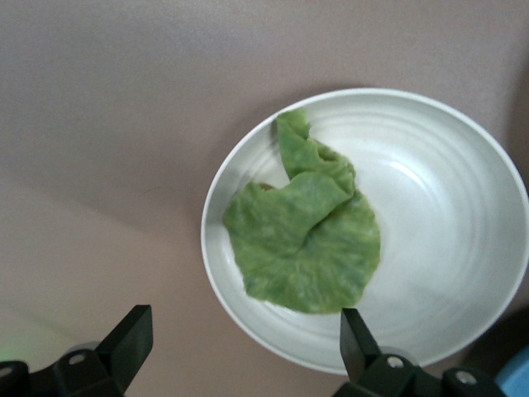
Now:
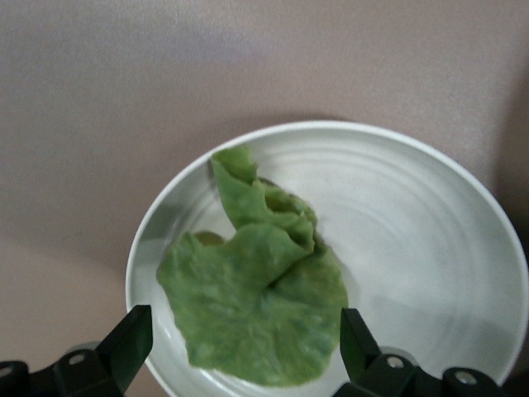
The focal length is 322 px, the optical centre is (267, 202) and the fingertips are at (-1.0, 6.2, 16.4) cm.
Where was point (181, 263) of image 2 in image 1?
[243, 208]
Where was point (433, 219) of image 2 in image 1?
[453, 171]
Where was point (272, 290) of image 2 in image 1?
[317, 231]
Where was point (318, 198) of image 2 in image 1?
[356, 155]
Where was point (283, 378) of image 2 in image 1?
[323, 307]
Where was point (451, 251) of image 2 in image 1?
[468, 199]
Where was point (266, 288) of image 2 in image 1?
[312, 228]
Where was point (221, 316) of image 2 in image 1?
[275, 253]
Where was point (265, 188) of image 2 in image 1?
[317, 144]
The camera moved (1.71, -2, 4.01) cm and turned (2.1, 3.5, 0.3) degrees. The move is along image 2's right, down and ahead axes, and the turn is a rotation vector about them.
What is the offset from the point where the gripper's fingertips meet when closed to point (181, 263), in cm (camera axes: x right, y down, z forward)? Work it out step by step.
Match in image 1: (243, 208)
Lens distortion: small
Corrected for the turn = (243, 208) rotated by (-2.1, -3.5, -0.3) degrees = (223, 220)
Disparity in y = 220 - 263 = -43 px
Pixels from centre = 220 - 202 = 18 px
Depth = (focal length * move down - pixels from centre * move ahead) / disparity = (322 * (-2) - 18 * 4.01) / (-43) = (-644 - 72.18) / (-43) = -716.18 / (-43) = 16.7 cm
Right of the camera = (x - centre x) * depth / focal length = (181 - 267) * 16.7 / 322 = -4.5 cm
Down from the camera = (y - centre y) * depth / focal length = (263 - 202) * 16.7 / 322 = 3.2 cm
From the fingertips = (right, down, depth) - fingertips = (-4.5, 3.2, 16.7) - (-1.0, 6.2, 16.4) = (-3.5, -3.0, 0.3) cm
Between the fingers? no
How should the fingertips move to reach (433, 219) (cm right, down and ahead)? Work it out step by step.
Match in image 1: (453, 171)
Lens distortion: small
Corrected for the turn = (453, 171) rotated by (-2.1, -3.5, -0.3) degrees = (427, 183)
Disparity in y = 183 - 219 = -36 px
Pixels from centre = 183 - 202 = -19 px
Depth = (focal length * move down - pixels from centre * move ahead) / disparity = (322 * (-2) - (-19) * 4.01) / (-36) = (-644 - (-76.19)) / (-36) = -567.81 / (-36) = 15.8 cm
Right of the camera ≈ 8.3 cm
Down from the camera ≈ 0.9 cm
From the fingertips = (right, down, depth) - fingertips = (8.3, 0.9, 15.8) - (-1.0, 6.2, 16.4) = (9.3, -5.3, -0.6) cm
Between the fingers? no
